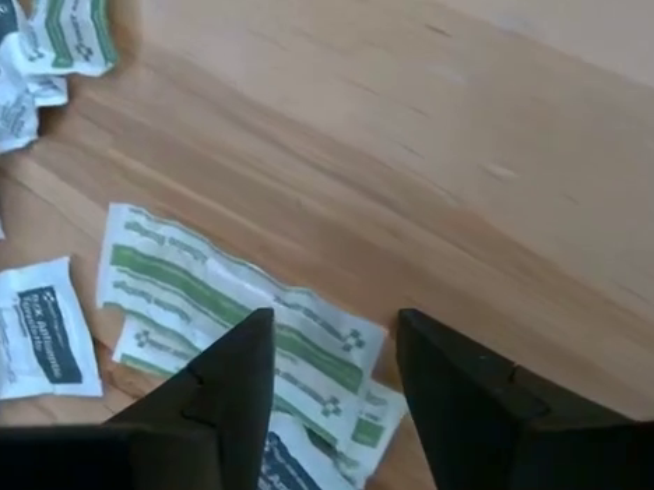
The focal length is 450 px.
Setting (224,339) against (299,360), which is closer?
(224,339)

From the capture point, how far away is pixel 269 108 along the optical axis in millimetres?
112

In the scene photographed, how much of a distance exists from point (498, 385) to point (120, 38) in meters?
0.127

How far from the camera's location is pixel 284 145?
11.2 cm

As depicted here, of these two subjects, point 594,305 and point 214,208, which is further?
point 214,208

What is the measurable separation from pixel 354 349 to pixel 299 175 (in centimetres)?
4.5

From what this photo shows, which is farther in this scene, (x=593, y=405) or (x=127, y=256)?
(x=127, y=256)

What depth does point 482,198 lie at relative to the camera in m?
0.099

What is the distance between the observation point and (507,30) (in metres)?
0.092

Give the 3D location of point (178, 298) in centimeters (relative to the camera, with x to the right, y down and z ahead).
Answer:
(-4.4, 1.6, 13.1)

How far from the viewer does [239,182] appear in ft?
0.389

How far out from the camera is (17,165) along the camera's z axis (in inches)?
5.76

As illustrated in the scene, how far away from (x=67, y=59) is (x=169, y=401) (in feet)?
0.376

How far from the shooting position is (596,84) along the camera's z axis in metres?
0.089

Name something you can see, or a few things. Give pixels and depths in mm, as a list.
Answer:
- long green-and-white sachet [228, 298]: 124 mm

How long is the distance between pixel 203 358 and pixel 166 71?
8.2cm

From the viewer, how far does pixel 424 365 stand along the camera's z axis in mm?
88

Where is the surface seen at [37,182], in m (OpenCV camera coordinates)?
(-0.097, -0.021, 0.145)
